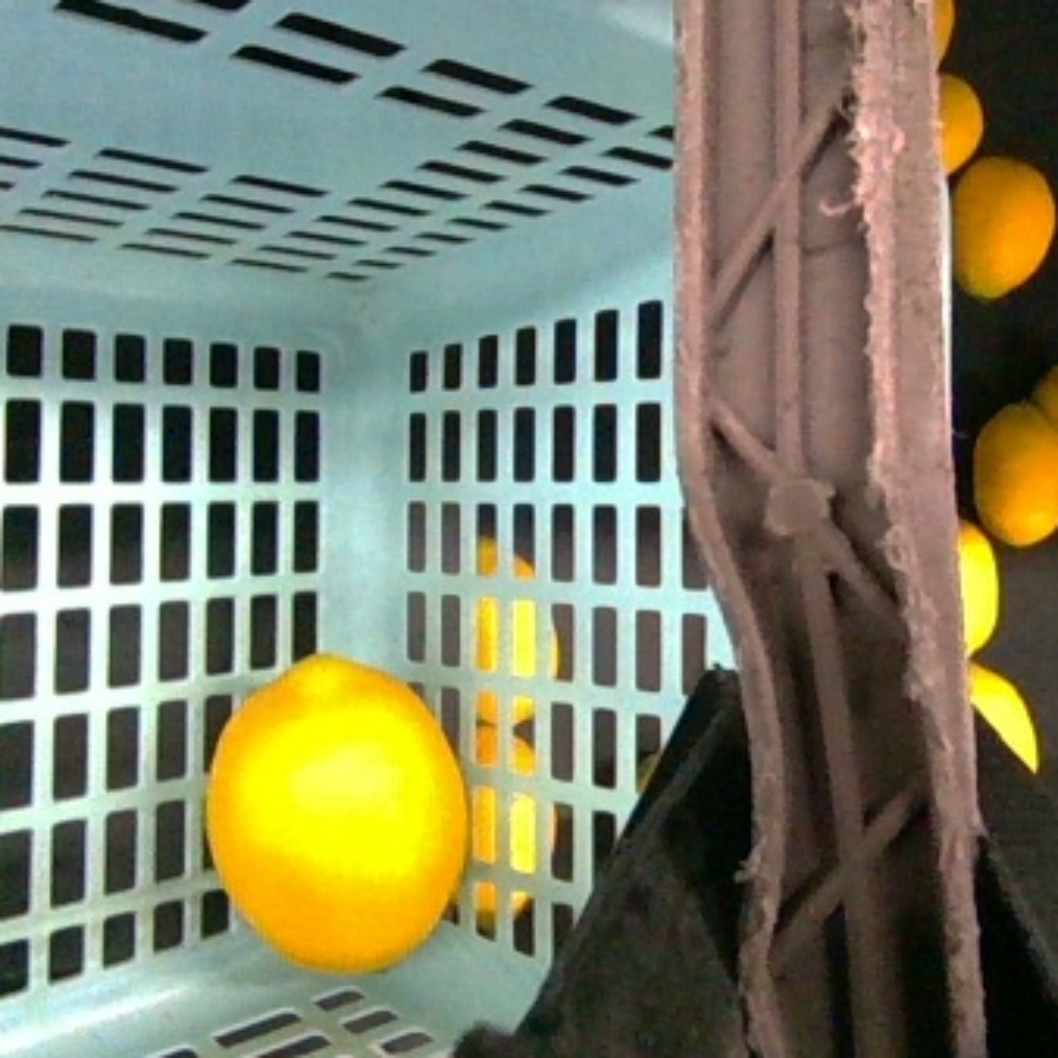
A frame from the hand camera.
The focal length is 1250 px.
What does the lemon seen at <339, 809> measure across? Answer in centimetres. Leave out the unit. 6.4
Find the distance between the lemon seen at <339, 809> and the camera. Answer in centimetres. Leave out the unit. 30.4
